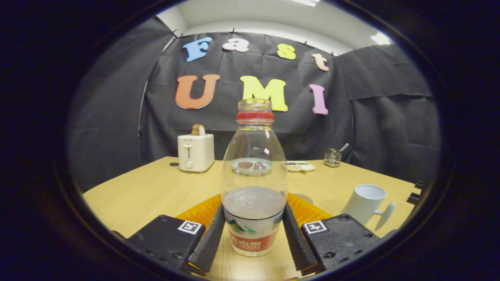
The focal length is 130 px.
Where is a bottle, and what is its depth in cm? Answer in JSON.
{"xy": [254, 185], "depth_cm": 9.2}
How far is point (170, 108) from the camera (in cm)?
69.4
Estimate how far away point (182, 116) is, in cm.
71.9
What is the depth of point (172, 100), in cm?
69.4
